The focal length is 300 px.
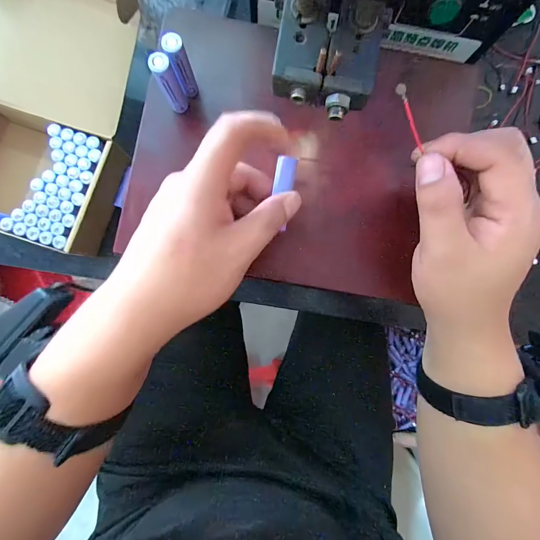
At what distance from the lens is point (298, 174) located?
24.6 cm

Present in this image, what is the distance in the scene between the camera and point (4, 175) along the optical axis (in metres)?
0.37

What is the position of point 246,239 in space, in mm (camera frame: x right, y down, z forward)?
(-14, -19, 182)

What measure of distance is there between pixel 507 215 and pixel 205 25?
1.009 ft

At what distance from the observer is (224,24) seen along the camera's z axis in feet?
0.95

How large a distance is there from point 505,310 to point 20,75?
52.8 centimetres

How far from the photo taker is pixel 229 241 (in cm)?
17.6

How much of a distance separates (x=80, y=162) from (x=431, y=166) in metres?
0.34

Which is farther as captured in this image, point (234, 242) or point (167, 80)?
point (167, 80)

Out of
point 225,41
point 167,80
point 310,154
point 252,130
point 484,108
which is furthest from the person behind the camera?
point 484,108

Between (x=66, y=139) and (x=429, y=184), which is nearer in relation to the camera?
(x=429, y=184)

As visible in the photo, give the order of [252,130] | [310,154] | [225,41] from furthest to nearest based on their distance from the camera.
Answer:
[225,41], [310,154], [252,130]

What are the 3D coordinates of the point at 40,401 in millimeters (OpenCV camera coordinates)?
(-128, 73, 173)

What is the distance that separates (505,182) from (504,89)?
34.5 centimetres

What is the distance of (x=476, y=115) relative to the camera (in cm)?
38.5

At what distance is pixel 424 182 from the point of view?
6.73 inches

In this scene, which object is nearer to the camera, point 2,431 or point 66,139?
point 2,431

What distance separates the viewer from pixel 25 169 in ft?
1.28

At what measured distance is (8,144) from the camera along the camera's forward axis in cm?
36.6

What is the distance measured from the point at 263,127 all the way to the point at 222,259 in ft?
0.26

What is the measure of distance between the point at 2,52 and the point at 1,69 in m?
0.02

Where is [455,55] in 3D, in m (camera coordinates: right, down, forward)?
(0.187, -0.217, 0.292)

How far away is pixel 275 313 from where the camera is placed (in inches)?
42.38
